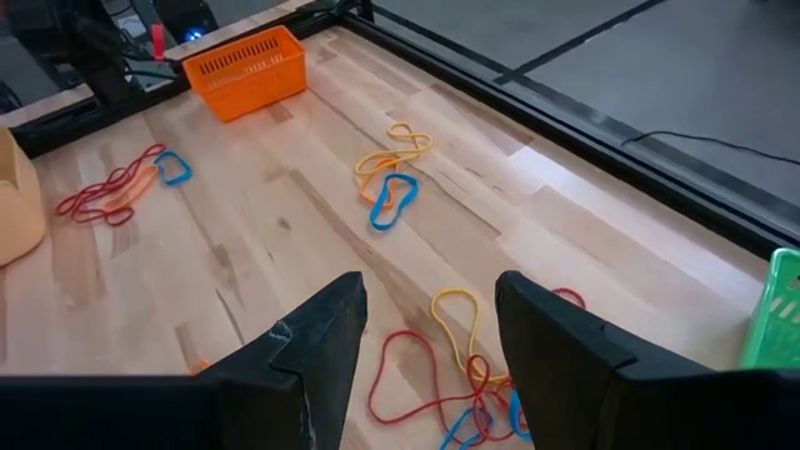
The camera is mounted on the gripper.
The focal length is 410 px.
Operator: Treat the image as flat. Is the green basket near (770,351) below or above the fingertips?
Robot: In the image, the green basket near (770,351) is below the fingertips.
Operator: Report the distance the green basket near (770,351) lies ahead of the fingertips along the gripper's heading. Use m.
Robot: Approximately 0.121 meters.
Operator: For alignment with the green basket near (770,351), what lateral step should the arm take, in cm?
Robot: From here, 23.1 centimeters right.
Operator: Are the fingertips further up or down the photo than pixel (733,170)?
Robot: In the photo, the fingertips appear further down.
